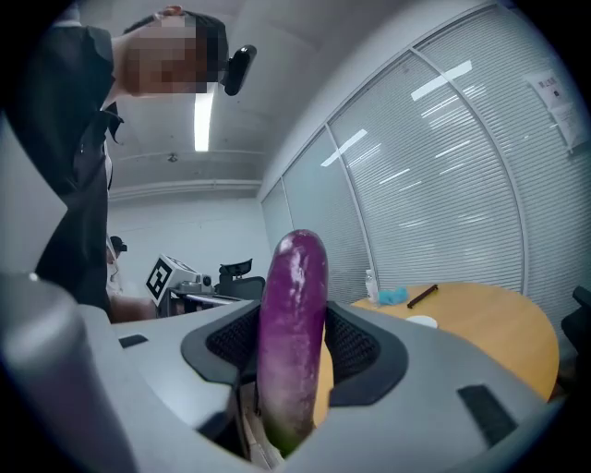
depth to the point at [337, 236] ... 1.43 m
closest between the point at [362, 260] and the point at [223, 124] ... the point at [362, 260]
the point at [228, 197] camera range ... 2.98 m
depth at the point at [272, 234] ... 2.82 m
